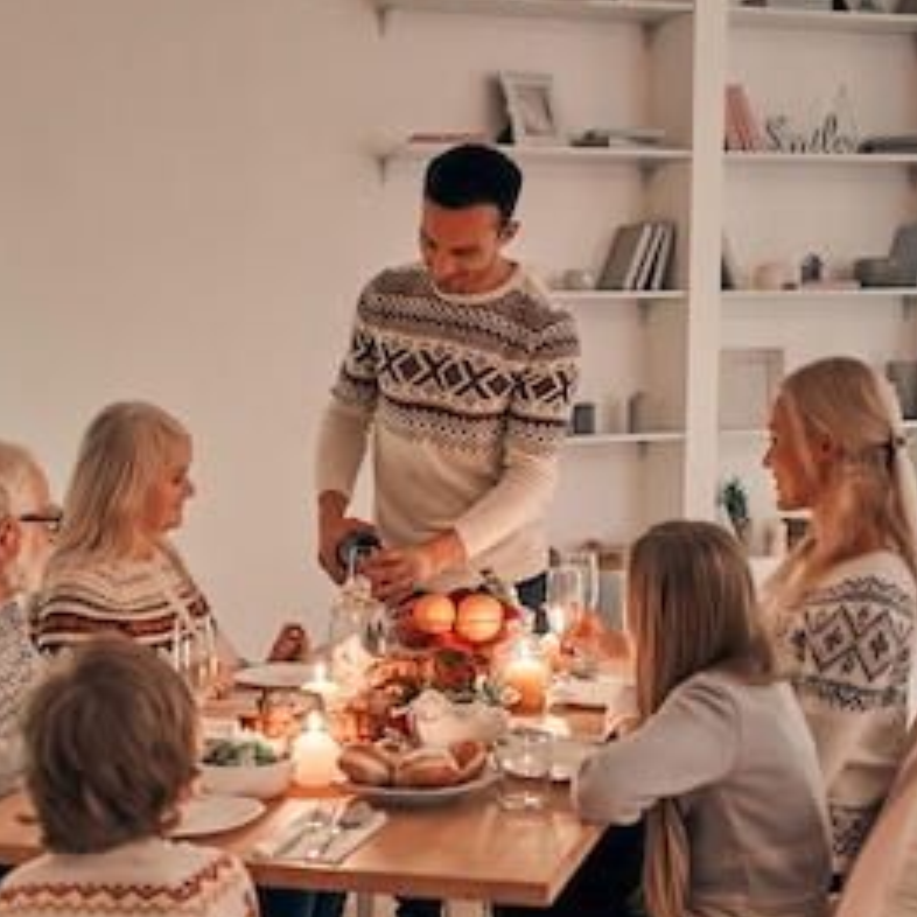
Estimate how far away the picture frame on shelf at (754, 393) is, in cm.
534.8
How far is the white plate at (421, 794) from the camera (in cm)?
223.4
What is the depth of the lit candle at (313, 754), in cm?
236.3
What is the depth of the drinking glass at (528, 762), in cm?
238.1
